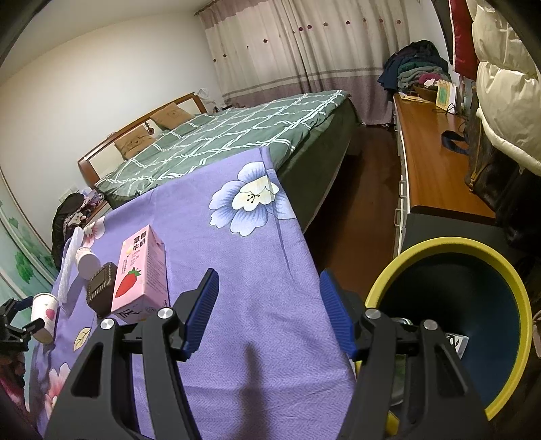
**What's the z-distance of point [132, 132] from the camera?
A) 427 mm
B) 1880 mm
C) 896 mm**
B

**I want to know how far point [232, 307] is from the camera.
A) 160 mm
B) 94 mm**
A

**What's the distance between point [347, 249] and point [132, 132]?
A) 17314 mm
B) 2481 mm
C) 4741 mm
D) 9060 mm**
B

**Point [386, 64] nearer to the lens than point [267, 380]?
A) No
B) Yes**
A

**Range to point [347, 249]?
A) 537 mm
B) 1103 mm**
B

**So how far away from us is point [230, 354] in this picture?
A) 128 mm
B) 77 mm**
A

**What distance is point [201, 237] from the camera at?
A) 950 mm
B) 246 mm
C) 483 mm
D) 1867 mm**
B

